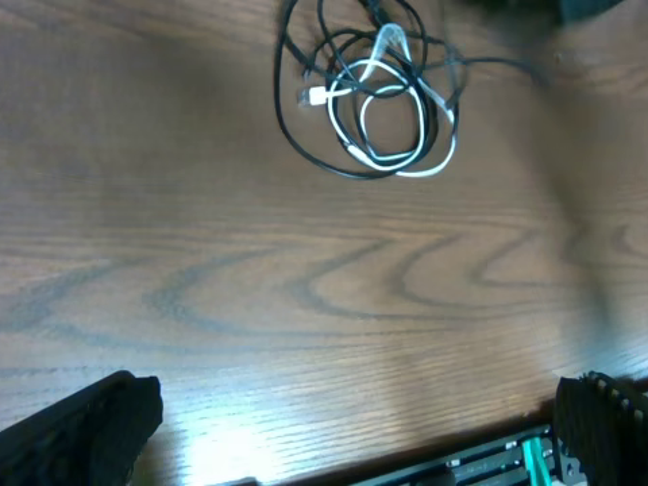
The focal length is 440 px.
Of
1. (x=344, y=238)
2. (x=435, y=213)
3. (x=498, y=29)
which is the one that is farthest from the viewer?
(x=498, y=29)

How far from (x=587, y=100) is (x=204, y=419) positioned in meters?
0.583

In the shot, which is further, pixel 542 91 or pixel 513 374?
pixel 542 91

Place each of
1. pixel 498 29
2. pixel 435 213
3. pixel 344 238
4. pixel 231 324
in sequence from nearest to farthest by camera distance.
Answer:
pixel 231 324 → pixel 344 238 → pixel 435 213 → pixel 498 29

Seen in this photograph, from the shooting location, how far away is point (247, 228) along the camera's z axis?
0.388 metres

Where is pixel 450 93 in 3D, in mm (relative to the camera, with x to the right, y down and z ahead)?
(140, -165, 475)

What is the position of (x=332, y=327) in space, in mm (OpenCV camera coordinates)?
(9, 77, 402)

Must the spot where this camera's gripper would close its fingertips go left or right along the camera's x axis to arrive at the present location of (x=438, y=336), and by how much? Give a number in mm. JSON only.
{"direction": "right", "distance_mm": 109}

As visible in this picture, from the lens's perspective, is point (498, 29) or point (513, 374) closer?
point (513, 374)

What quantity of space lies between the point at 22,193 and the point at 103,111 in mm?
86

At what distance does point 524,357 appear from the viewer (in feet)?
1.529

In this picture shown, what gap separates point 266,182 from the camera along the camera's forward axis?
39.8 cm

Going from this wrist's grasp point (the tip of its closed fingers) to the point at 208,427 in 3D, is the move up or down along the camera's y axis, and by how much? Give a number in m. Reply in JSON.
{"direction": "down", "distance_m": 0.114}

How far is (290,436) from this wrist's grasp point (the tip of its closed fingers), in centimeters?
31.5

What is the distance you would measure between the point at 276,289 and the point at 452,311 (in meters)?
0.185

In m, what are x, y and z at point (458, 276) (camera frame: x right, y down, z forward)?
(0.142, 0.035, 0.451)

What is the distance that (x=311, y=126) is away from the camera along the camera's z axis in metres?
0.418

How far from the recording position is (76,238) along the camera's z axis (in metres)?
0.346

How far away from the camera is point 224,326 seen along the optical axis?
0.373m

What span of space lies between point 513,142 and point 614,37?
0.882 feet

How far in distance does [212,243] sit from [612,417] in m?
0.338

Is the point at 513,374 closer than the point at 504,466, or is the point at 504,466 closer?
the point at 504,466

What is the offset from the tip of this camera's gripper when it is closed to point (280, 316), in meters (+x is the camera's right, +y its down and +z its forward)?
(-0.045, 0.030, 0.293)

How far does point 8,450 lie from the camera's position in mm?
65

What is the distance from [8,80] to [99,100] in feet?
0.195

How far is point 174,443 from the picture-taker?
35.0 cm

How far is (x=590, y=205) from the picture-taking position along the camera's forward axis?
0.527 meters
